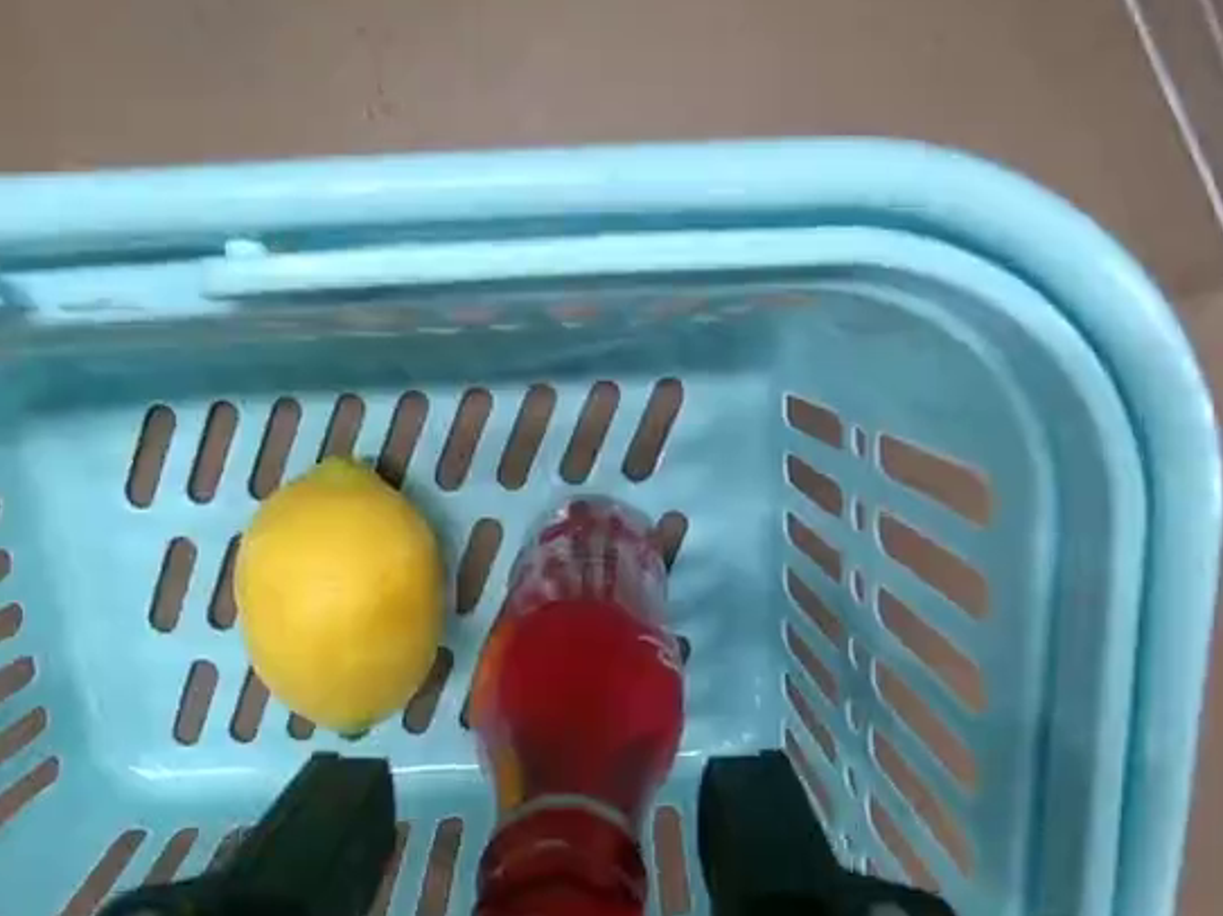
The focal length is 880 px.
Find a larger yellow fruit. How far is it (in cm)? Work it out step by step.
Pixel: (337, 574)
Edges: (258, 515), (424, 681)
Size in pixels = sqrt((424 - 258)^2 + (681 - 515)^2) = 235 px
True size: about 7.3 cm
Distance from the camera = focal length * true size / size in pixels = 880 * 7.3 / 235 = 27.3 cm
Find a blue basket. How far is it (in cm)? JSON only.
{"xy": [903, 404], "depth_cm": 18.8}
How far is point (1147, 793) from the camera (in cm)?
13.9
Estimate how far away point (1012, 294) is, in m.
0.12
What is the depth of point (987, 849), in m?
0.17
